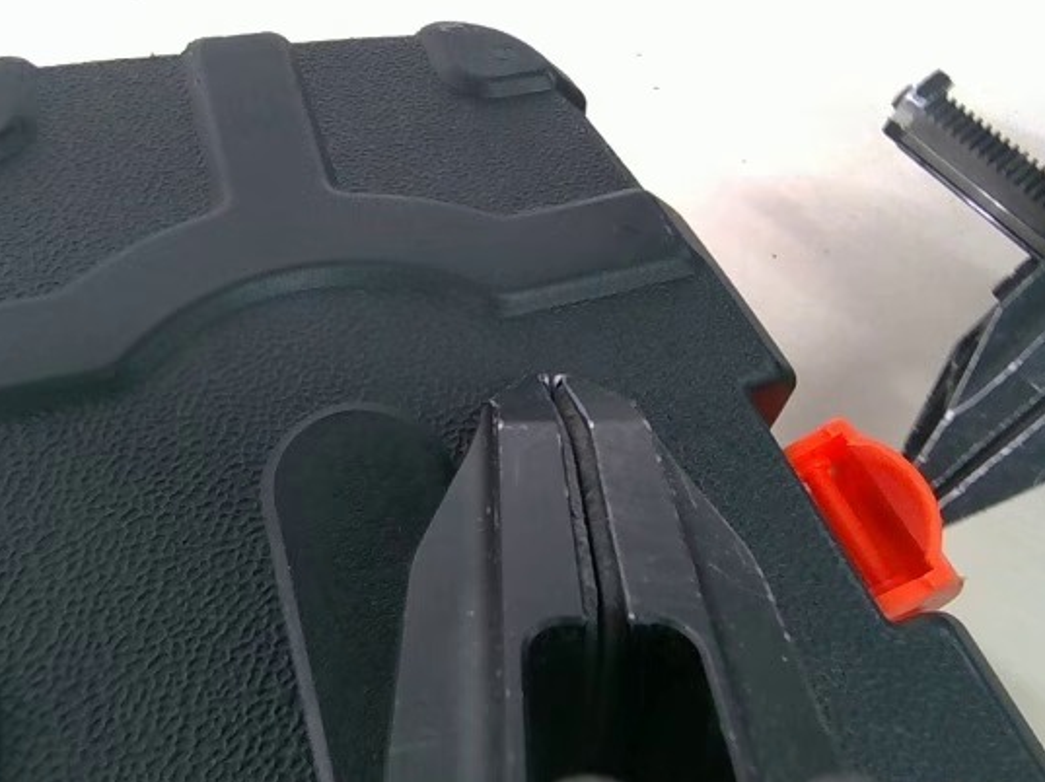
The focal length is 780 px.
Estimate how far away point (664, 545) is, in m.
0.064
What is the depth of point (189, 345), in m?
0.110
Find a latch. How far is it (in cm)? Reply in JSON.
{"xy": [866, 516], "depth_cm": 11.6}
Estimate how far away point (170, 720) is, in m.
0.075
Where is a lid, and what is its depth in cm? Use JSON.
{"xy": [158, 481], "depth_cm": 9.7}
